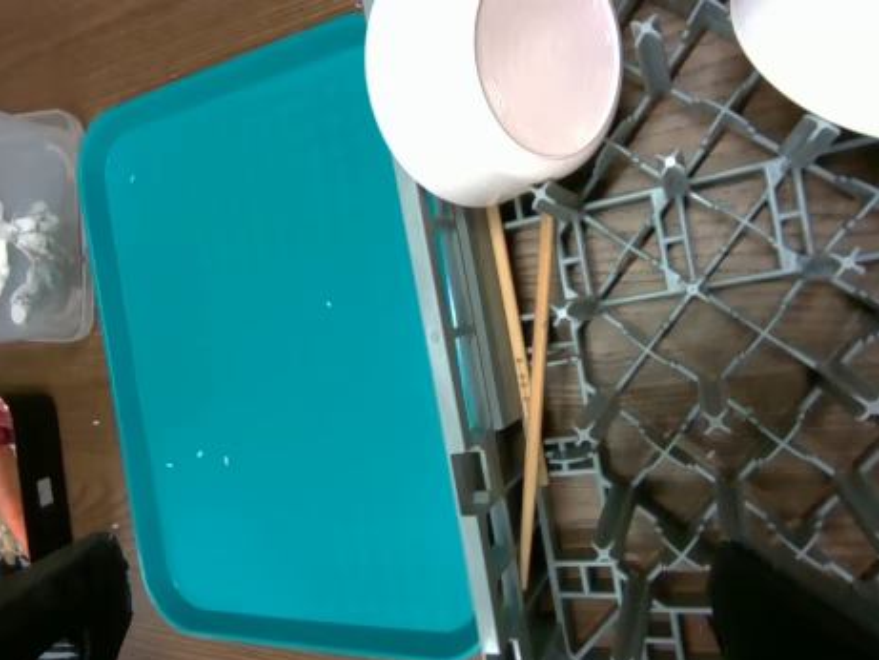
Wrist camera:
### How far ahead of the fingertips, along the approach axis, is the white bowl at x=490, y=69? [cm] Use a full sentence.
Looking down the gripper's axis, the fingertips are behind the white bowl at x=490, y=69 by 18.2 cm.

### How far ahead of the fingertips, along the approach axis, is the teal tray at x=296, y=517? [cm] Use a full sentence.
Looking down the gripper's axis, the fingertips are behind the teal tray at x=296, y=517 by 27.8 cm.

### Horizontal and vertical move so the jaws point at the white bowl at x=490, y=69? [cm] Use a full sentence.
To line the gripper up with the white bowl at x=490, y=69, it should move 2.6 cm to the right and 6.7 cm up.

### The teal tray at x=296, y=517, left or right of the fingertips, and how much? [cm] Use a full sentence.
The lateral move that lines the hand up with the teal tray at x=296, y=517 is 9.0 cm to the left.

